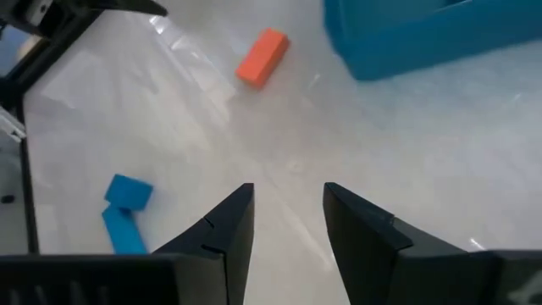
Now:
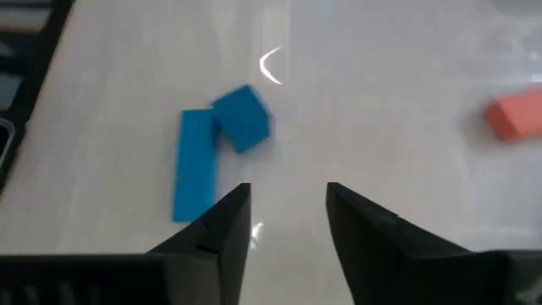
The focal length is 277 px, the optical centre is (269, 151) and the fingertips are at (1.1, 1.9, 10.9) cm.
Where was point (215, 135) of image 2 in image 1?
[126, 214]
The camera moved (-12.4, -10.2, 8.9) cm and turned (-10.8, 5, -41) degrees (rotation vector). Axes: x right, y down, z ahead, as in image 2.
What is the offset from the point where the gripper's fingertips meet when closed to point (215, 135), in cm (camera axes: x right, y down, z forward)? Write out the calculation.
Match in image 1: (126, 214)
Lens distortion: small
Without the rotation = (126, 214) rotated by (10.8, -5, 41) degrees = (106, 43)
Shift in x = 106 - 215 = -109 px
Pixels from centre = 106 - 269 = -163 px
Depth = (focal length * move right - pixels from centre * move ahead) / shift = (277 * (-12.4) - (-163) * 8.9) / (-109) = (-3434.8 - (-1450.7)) / (-109) = -1984.1 / (-109) = 18.2 cm
Right of the camera = (x - centre x) * depth / focal length = (215 - 269) * 18.2 / 277 = -3.5 cm
Down from the camera = (y - centre y) * depth / focal length = (135 - 151) * 18.2 / 277 = -1.1 cm
Offset = (right, down, depth) - fingertips = (-3.5, -1.1, 18.2) - (1.1, 1.9, 10.9) = (-4.6, -3.0, 7.3) cm
Would the fingertips close on that exact spot? no
